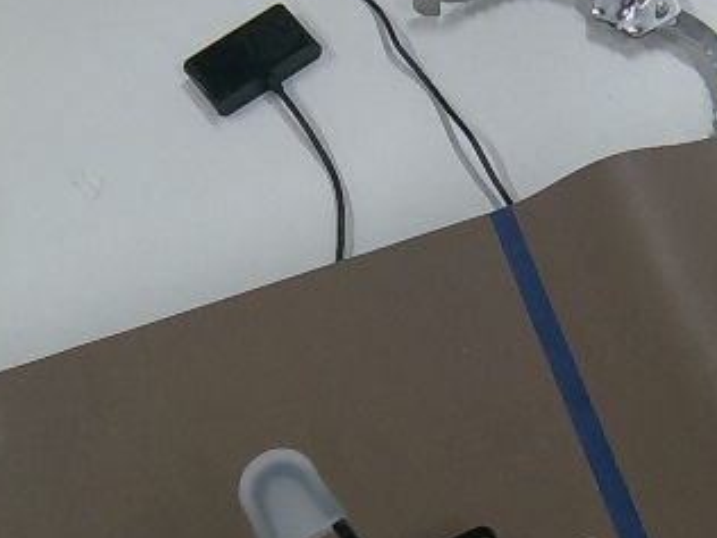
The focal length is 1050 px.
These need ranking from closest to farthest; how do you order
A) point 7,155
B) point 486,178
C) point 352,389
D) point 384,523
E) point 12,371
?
point 384,523 < point 352,389 < point 12,371 < point 486,178 < point 7,155

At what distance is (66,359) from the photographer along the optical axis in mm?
473

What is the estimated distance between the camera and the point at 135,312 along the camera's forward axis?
0.599 metres

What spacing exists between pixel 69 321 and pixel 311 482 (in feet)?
1.259

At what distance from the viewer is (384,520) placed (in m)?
0.411

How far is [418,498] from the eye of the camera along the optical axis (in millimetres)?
413

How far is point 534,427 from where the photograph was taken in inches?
16.46

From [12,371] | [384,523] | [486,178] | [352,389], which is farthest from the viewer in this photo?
[486,178]

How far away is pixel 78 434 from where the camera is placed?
45.5cm

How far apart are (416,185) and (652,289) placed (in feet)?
0.672

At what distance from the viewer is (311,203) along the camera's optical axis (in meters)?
0.618

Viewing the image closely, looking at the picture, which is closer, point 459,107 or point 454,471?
point 454,471

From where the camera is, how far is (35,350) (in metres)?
0.596

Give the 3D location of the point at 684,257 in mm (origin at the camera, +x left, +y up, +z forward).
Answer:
(-138, 5, 440)

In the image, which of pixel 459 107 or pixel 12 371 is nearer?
pixel 12 371

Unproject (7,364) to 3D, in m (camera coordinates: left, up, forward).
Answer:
(0.192, -0.053, 0.595)

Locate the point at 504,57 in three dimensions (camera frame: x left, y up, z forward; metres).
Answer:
(-0.088, 0.126, 0.641)

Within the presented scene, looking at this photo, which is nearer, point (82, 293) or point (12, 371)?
point (12, 371)

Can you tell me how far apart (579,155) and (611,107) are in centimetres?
3.8

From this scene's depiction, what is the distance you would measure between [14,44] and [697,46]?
0.427m

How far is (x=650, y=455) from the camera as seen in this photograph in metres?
0.403

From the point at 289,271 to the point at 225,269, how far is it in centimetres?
3.6

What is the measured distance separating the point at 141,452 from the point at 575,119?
318mm
